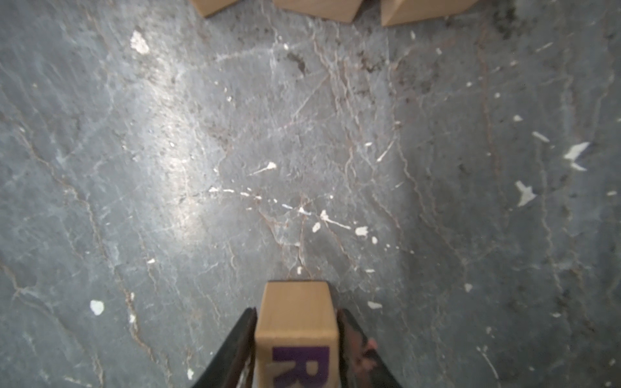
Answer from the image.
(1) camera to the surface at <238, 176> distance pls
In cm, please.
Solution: Depth: 9.2 cm.
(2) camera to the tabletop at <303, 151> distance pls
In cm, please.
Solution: Depth: 9.0 cm.
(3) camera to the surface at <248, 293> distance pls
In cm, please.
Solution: Depth: 10.4 cm.
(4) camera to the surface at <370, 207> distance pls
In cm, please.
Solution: Depth: 9.5 cm.
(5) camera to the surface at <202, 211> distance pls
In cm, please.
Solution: Depth: 9.6 cm.
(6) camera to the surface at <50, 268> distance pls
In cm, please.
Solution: Depth: 10.1 cm.
